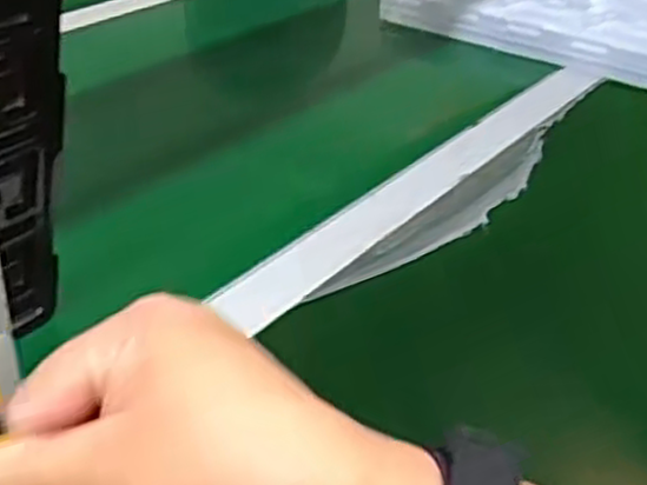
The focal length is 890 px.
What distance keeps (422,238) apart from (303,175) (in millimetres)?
579

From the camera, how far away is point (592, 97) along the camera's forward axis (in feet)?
2.49

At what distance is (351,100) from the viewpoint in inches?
42.00

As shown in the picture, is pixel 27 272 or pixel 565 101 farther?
pixel 565 101

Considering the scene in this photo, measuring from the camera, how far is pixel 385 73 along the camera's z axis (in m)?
1.03

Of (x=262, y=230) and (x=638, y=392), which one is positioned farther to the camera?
(x=262, y=230)

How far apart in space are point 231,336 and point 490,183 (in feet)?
1.38

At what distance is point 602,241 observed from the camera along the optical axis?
1.754 ft

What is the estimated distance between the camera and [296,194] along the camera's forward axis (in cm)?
114.1

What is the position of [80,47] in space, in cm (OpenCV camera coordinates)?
(-39.2, -31.5, 146.2)

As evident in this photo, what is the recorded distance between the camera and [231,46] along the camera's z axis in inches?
44.69

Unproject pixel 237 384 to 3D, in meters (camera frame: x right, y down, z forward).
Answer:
(-0.022, 0.037, 0.232)

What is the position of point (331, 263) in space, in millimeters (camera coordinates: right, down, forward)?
(5, 13, 550)

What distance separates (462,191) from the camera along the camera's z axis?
621 mm

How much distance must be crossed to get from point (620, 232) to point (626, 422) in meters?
0.12

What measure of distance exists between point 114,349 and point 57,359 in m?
0.02

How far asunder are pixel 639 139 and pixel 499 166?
121 millimetres

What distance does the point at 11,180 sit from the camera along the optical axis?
1.363ft

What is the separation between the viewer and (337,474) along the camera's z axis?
0.717ft

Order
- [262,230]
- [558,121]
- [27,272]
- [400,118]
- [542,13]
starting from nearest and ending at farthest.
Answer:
[27,272] < [558,121] < [542,13] < [400,118] < [262,230]

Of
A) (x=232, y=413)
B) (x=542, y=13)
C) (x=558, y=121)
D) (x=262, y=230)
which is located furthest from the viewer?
(x=262, y=230)

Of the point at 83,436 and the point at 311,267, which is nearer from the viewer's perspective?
the point at 83,436

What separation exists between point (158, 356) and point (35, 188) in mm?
221
